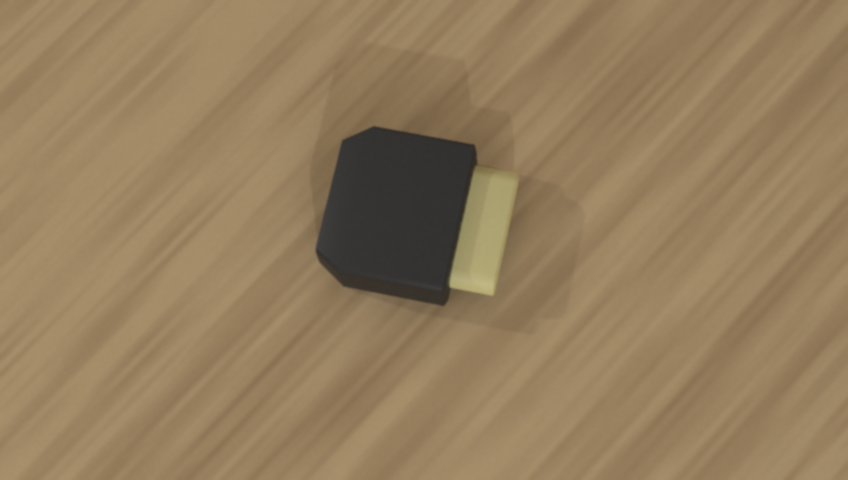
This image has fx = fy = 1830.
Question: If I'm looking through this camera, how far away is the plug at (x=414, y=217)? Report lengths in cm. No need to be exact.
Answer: 38

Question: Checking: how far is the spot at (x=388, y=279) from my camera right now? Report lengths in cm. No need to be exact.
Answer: 38

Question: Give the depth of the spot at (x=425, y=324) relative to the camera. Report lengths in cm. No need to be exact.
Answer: 38

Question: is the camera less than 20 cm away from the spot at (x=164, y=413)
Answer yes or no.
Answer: No.

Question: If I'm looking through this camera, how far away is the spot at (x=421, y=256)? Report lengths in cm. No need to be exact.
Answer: 38

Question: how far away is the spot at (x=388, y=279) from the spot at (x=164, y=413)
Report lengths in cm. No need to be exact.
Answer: 5

